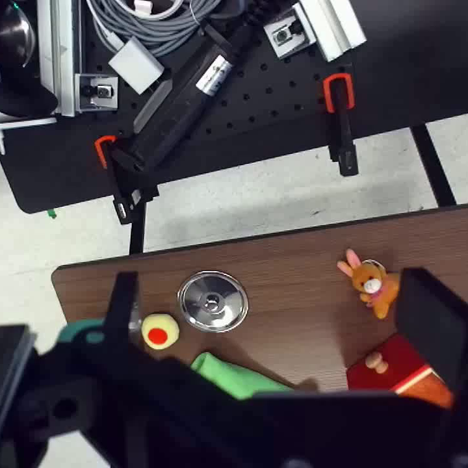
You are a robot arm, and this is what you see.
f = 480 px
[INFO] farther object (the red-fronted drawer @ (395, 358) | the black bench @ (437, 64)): The red-fronted drawer
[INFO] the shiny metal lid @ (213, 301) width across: 9.7 centimeters
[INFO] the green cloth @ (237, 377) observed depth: 66.9 centimeters
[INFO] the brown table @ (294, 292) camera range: 64.1 centimeters
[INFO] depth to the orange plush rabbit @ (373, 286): 58.6 centimeters
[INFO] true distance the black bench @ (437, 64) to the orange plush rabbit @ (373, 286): 26.0 centimeters
